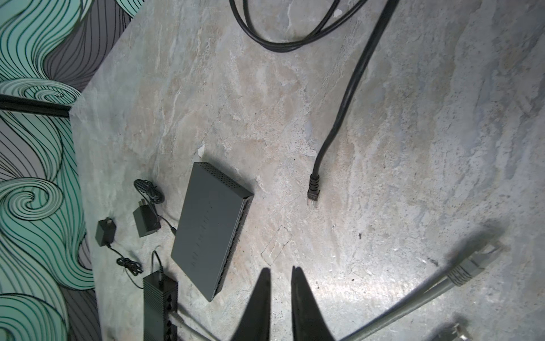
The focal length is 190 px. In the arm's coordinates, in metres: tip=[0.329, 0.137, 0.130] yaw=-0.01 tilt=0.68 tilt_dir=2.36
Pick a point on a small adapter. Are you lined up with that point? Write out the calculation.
Small adapter: at (146, 220)
Going straight down, the gripper lands at: (278, 277)
Gap right in the picture: about -0.346 m
Gap up in the picture: about -0.044 m (as if seen from straight overhead; perspective puts the point's pixel above the landing spot)
Picture right, in the arm's axes = (cos(yaw), sin(yaw)) = (cos(-0.01), sin(-0.01)) = (1.000, -0.010)
Picture up, in the arm's axes = (-sin(yaw), cos(yaw)) = (0.010, 1.000)
Move = gap right * picture right + gap up * picture up = -0.346 * (1.000, -0.010) + (-0.044) * (0.010, 1.000) = (-0.346, -0.041) m
Goal = tip + move = (0.329, 0.137) + (-0.346, -0.041) = (-0.017, 0.096) m
Length of the move = sqrt((-0.346)^2 + (-0.041)^2) = 0.348 m
Lined up (within 0.02 m)? 0.348 >= 0.02, so no
